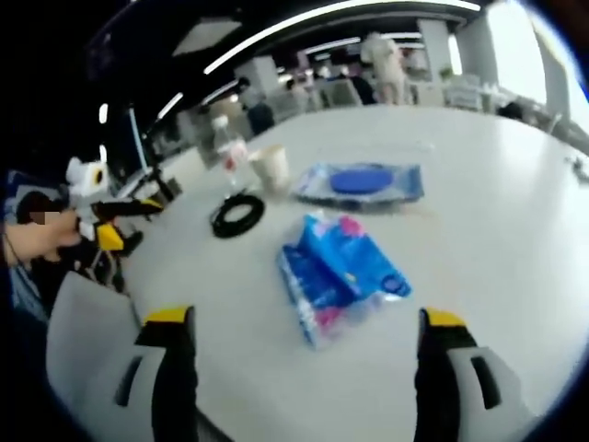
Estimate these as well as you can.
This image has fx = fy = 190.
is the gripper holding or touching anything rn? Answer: No, the jaws are open and empty.
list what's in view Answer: A crumpled blue packet, a clear-and-blue flat package, a black ring-shaped coil, a cup and a bottle on a white table, with people and another gripper around it.
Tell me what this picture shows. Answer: A fisheye view past two open yellow-tipped gripper jaws at a white table with a crumpled blue packet and a few other items, in a large indoor space with people in the background.
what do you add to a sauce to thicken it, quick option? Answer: A cornstarch slurry.
Pick the nearer of point (289, 114) and the point near (336, 274). Answer: The point near (336, 274)
